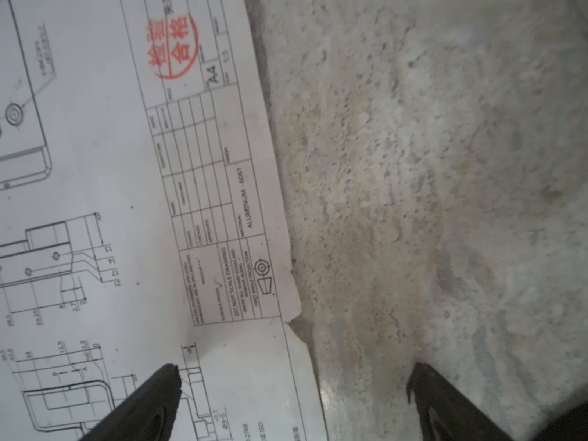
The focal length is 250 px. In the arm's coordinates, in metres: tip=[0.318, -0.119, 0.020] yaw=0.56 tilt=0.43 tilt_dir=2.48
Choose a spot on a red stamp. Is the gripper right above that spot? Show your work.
Red stamp: pixel (174, 46)
Going straight down, the gripper lands at: (295, 361)
Gap right in the picture ≈ -0.046 m
Gap up in the picture ≈ 0.119 m
Picture right, in the arm's axes = (cos(yaw), sin(yaw)) = (cos(0.56), sin(0.56)) = (0.847, 0.531)
Picture up, in the arm's axes = (-sin(yaw), cos(yaw)) = (-0.531, 0.847)
Move = gap right × picture right + gap up × picture up = -0.046 × (0.847, 0.531) + 0.119 × (-0.531, 0.847) = (-0.102, 0.076) m
Target = tip + move = (0.318, -0.119) + (-0.102, 0.076) = (0.216, -0.043) m
Distance to move = √((-0.102)² + 0.076²) = 0.127 m
Lined up (within 0.02 m)? 0.127 ≥ 0.02, so no
